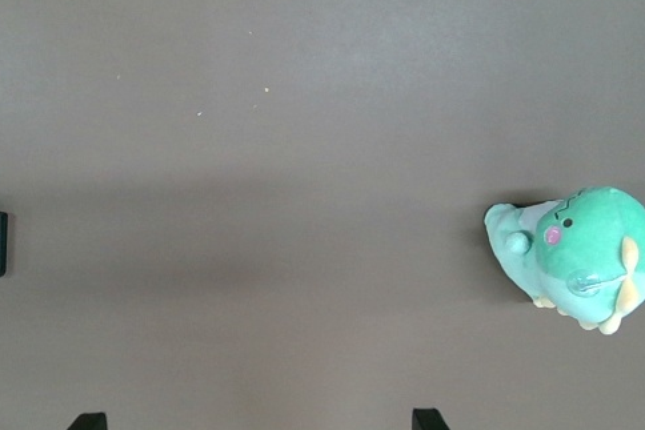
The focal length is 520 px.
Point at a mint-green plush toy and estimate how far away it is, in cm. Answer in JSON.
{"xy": [583, 253], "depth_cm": 44.3}
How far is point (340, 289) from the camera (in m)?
0.632
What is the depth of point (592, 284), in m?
0.443
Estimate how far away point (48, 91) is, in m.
0.582
